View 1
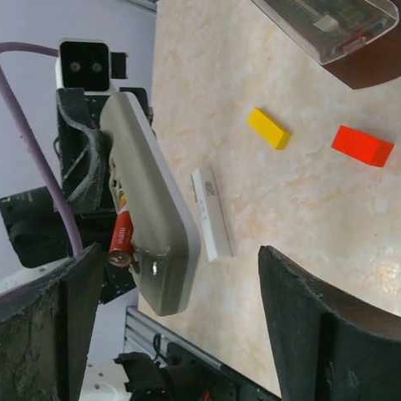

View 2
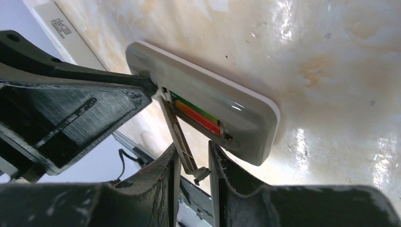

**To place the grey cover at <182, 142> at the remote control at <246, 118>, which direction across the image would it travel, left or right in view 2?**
Right

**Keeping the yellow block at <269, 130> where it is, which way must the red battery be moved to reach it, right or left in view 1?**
Right

